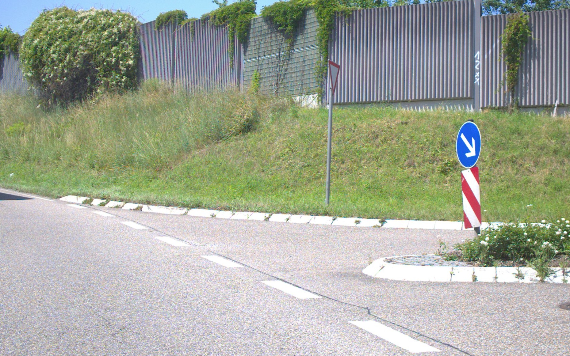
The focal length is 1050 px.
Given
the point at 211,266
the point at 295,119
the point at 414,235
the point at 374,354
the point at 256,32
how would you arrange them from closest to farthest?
the point at 374,354
the point at 211,266
the point at 414,235
the point at 295,119
the point at 256,32

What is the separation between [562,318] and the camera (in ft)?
31.3

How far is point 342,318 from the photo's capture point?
962cm

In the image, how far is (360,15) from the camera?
32579 millimetres

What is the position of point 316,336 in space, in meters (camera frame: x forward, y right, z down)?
(8.78, 0.27, 1.32)

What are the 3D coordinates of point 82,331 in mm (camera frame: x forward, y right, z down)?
(8890, -1711, 1291)

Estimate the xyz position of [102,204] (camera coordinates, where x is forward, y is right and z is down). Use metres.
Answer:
(24.53, -4.26, 0.62)

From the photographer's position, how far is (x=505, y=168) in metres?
26.1

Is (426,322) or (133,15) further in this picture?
(133,15)

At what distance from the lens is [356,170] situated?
2698 cm

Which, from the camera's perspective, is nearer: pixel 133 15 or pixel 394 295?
pixel 394 295

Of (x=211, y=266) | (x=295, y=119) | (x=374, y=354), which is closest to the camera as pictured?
(x=374, y=354)

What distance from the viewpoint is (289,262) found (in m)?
14.0

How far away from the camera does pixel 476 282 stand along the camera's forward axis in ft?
38.5

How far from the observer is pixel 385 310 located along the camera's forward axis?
32.9ft

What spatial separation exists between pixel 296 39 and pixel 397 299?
2481cm

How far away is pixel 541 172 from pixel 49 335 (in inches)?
737

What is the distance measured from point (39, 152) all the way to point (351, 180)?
18.5m

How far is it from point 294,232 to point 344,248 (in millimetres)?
2337

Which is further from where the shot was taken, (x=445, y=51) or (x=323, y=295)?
(x=445, y=51)

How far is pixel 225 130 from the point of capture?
3246 centimetres

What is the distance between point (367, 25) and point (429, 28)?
6.79 ft

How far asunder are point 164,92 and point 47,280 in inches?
1081
